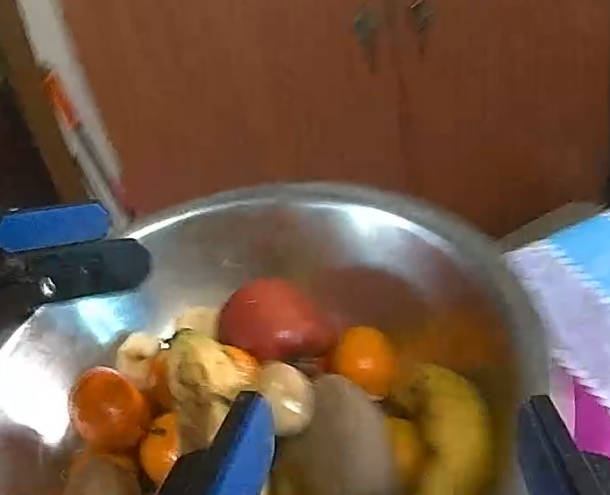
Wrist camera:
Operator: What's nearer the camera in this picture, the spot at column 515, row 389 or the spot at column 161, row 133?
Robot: The spot at column 515, row 389
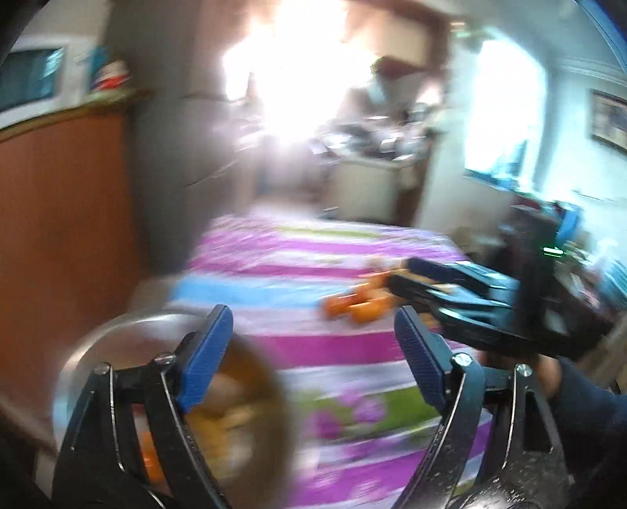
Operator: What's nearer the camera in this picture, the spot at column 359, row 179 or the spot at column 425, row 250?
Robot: The spot at column 425, row 250
